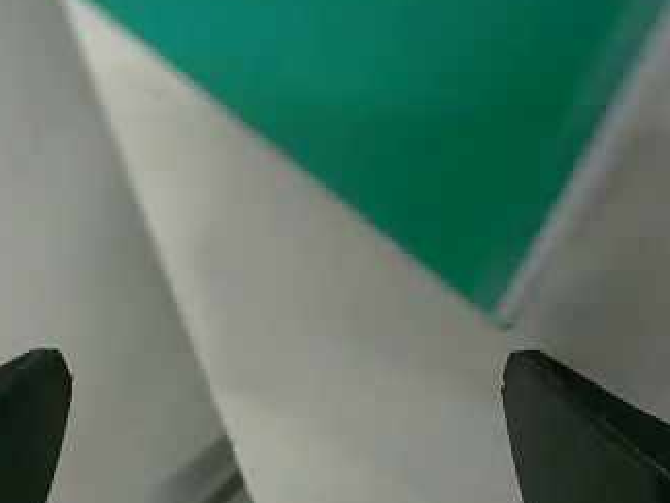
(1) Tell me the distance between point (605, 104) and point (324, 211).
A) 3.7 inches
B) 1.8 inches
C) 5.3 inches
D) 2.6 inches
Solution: D
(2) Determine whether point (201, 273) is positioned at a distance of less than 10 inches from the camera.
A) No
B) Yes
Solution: B
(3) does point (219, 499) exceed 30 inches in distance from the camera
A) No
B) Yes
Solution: A
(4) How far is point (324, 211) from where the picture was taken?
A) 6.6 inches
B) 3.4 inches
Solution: A
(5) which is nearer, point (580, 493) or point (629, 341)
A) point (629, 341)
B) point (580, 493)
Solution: B
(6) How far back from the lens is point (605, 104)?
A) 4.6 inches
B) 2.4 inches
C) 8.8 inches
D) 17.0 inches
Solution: A
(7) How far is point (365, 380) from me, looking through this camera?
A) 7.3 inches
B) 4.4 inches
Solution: A
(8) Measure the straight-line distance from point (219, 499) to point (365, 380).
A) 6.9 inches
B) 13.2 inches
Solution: A
